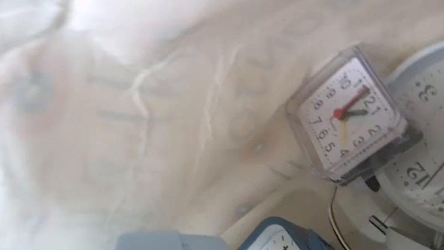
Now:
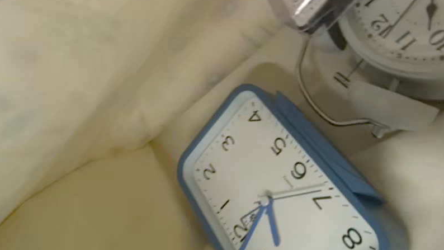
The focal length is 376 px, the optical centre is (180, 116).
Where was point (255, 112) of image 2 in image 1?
[284, 248]
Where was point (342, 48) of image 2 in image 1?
[376, 190]
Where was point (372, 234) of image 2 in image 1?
out of view
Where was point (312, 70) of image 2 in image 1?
[345, 207]
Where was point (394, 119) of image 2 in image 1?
out of view
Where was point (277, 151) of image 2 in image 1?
out of view
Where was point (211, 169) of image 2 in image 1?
out of view
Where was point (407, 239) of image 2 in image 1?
out of view
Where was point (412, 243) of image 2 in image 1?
out of view
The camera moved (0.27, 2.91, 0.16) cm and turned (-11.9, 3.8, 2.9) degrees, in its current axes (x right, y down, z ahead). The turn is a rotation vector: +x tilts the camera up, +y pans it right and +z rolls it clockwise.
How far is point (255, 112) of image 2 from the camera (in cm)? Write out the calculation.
Same point in image 1: (284, 248)
Lens distortion: small, but non-square pixels can throw off triangulation
Depth by eye ≈ 27.1 cm
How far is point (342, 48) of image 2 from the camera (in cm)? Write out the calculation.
Same point in image 1: (376, 190)
Lens distortion: small, but non-square pixels can throw off triangulation
Depth by eye ≈ 24.6 cm
